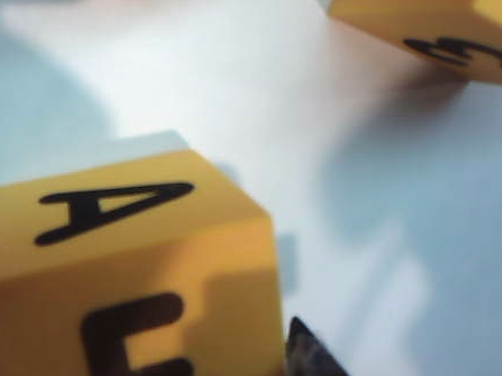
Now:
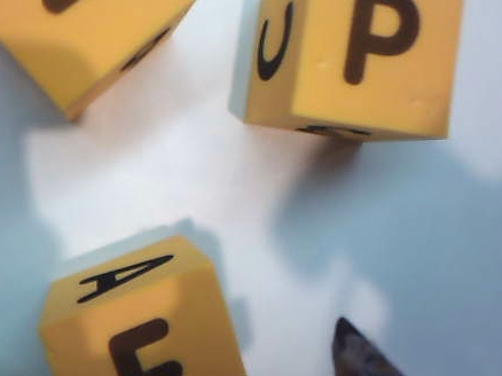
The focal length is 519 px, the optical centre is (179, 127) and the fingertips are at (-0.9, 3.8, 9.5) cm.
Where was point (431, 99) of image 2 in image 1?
out of view
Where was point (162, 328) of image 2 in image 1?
[173, 308]
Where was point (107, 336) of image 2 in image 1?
[80, 311]
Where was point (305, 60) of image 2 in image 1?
out of view
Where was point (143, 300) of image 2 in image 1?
[152, 260]
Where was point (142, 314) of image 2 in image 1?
[145, 283]
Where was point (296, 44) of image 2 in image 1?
out of view
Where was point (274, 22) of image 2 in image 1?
out of view
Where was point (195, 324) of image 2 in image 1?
[227, 310]
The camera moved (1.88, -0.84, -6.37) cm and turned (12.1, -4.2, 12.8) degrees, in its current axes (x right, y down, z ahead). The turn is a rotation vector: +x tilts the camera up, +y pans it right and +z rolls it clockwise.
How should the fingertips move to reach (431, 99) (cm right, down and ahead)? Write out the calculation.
Same point in image 1: out of view, so can't triangulate
Estimated depth ≈ 15.7 cm
Right of the camera = (x - centre x) · depth / focal length = (431 - 179) · 15.7 / 519 = 7.6 cm
Down from the camera = (y - centre y) · depth / focal length = (99 - 127) · 15.7 / 519 = -0.8 cm
Offset = (right, down, depth) - fingertips = (7.6, -0.8, 15.7) - (-0.9, 3.8, 9.5) = (8.5, -4.6, 6.2) cm
Between the fingers? no
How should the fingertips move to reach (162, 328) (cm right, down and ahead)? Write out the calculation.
Same point in image 1: (173, 308)
Lens distortion: small
Without the rotation = (173, 308) rotated by (-12.1, 4.2, -12.8) degrees = (270, 435)
Shift in x = 270 - 162 = 108 px
Pixels from centre = 270 - 179 = 91 px
Depth = (focal length · move right - pixels from centre · move ahead) / shift = (519 · 1.88 - 91 · (-6.37)) / 108 = (975.72 - (-579.67)) / 108 = 1555.39 / 108 = 14.4 cm
Right of the camera = (x - centre x) · depth / focal length = (162 - 179) · 14.4 / 519 = -0.5 cm
Down from the camera = (y - centre y) · depth / focal length = (328 - 127) · 14.4 / 519 = 5.6 cm
Offset = (right, down, depth) - fingertips = (-0.5, 5.6, 14.4) - (-0.9, 3.8, 9.5) = (0.4, 1.8, 4.9) cm
Between the fingers? no
